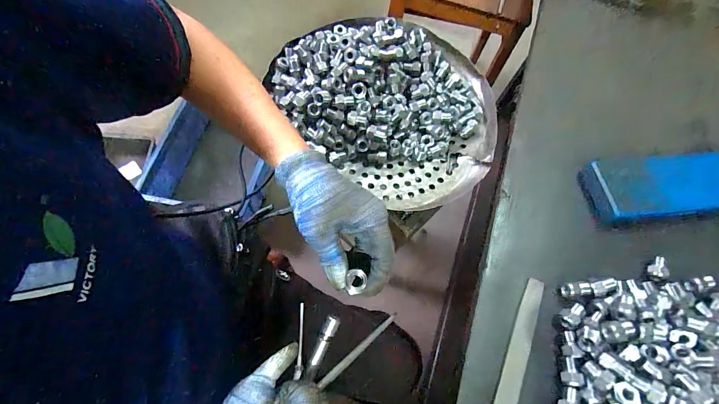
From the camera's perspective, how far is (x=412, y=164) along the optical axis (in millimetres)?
556

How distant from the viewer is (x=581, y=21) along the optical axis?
0.768m

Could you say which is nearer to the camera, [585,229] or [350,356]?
[350,356]

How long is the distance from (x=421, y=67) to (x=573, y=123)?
604mm

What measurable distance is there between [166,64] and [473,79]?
20.44 inches

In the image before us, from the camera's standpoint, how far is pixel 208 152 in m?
1.124

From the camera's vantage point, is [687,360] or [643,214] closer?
[687,360]

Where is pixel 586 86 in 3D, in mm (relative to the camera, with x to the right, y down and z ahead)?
(590, -301, 873)

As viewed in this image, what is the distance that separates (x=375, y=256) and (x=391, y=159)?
306 millimetres

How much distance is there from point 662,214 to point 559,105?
55.4 cm

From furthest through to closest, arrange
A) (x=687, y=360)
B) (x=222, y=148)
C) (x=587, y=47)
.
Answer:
(x=222, y=148), (x=587, y=47), (x=687, y=360)

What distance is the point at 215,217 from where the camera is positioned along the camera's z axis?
50.9 centimetres

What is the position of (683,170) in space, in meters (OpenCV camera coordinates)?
(0.472, -0.045, 0.489)

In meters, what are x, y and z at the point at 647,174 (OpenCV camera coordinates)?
(0.431, -0.042, 0.503)

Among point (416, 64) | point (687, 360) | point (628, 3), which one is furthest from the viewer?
point (628, 3)

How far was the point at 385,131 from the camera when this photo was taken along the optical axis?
0.516 m

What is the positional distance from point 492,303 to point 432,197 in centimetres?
17.7

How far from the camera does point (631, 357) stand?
370mm

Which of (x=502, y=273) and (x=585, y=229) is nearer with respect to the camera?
(x=502, y=273)

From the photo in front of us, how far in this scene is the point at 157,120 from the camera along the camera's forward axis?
3.482 ft

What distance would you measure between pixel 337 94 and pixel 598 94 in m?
0.749

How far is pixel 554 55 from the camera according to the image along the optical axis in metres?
0.852

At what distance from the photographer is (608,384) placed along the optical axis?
35.0cm
